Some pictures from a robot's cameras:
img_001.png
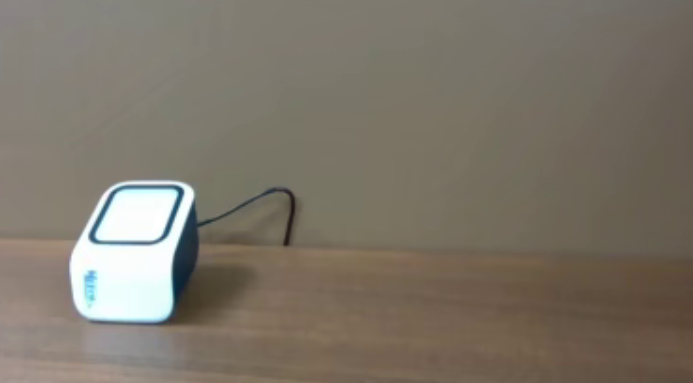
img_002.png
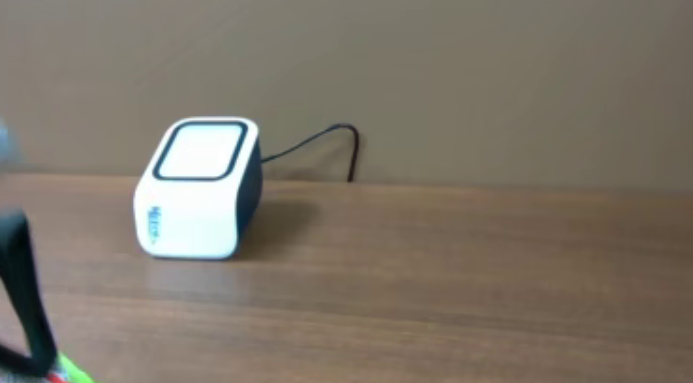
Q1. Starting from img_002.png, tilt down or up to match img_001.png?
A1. up

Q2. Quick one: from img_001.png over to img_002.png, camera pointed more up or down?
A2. down

